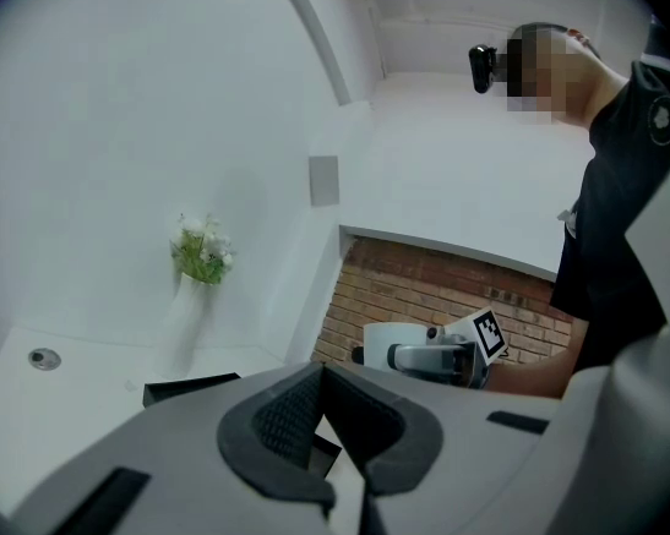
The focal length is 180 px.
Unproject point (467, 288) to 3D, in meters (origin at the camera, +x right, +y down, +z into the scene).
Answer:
(0.585, 0.086, 0.724)

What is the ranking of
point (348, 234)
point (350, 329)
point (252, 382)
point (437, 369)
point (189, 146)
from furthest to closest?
1. point (348, 234)
2. point (350, 329)
3. point (189, 146)
4. point (437, 369)
5. point (252, 382)

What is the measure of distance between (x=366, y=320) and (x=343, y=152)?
76.1cm

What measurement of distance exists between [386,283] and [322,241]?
0.352 metres

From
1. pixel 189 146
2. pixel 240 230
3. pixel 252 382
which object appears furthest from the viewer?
pixel 240 230

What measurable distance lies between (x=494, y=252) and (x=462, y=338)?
0.624 meters

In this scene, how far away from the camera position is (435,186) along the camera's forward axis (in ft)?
2.493

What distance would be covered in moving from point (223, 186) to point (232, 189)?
31 millimetres

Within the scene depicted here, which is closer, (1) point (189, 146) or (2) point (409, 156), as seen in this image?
(1) point (189, 146)

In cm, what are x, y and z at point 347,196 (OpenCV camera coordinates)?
(6.0, -34.1, 85.8)

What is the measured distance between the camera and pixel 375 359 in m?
0.212

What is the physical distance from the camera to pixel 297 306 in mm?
730

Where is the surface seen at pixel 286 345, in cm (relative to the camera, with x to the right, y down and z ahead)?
(-19.6, 31.7, 69.1)

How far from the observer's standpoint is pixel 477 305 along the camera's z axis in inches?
27.09

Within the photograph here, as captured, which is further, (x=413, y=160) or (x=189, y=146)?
(x=413, y=160)

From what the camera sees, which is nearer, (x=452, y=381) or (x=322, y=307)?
(x=452, y=381)

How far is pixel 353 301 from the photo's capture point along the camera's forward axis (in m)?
0.870

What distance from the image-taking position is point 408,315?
77.2 centimetres

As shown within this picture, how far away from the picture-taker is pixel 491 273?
705mm

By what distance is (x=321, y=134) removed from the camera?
79.7cm

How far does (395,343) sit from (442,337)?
3.39 inches

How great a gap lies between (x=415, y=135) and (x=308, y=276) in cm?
98.1

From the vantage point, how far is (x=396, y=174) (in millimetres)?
843
